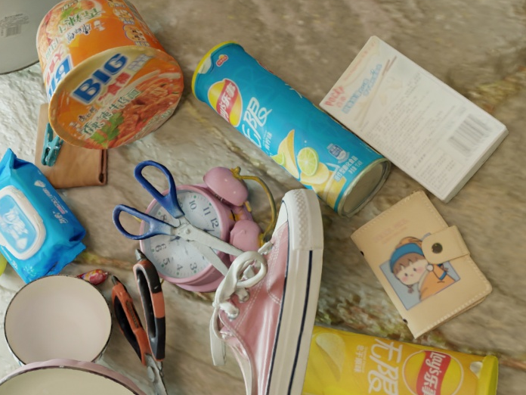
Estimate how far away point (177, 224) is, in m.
0.688
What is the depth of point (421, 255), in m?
0.625
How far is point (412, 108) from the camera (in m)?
0.640
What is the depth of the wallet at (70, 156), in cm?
84.4
